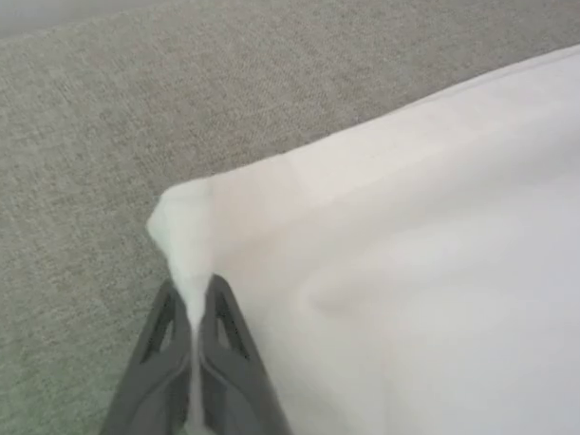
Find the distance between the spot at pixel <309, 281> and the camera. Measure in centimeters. 13.3 centimeters.
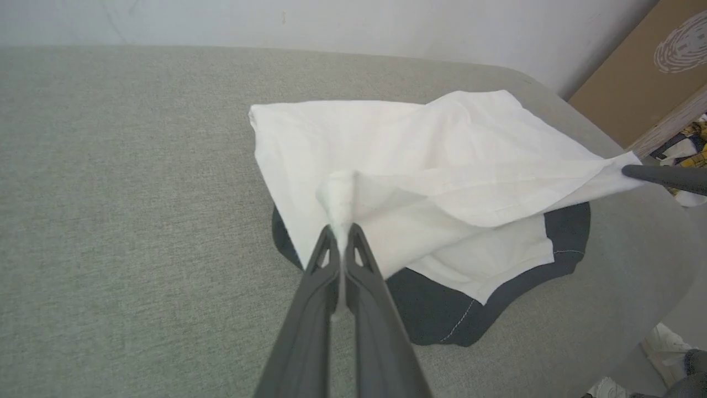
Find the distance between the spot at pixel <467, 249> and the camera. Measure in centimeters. 21.3 centimeters.
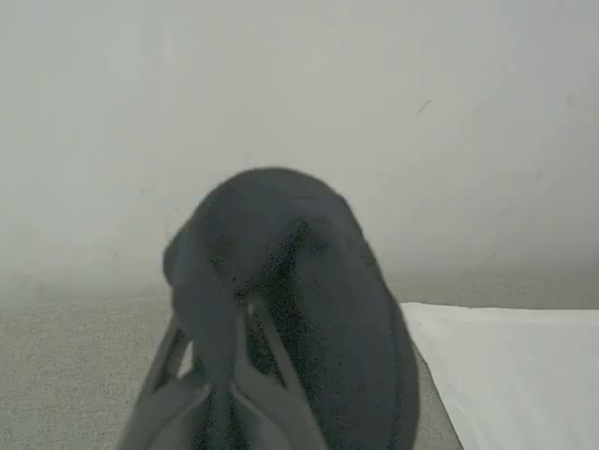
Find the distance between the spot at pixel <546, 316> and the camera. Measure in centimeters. 48.7 centimeters.
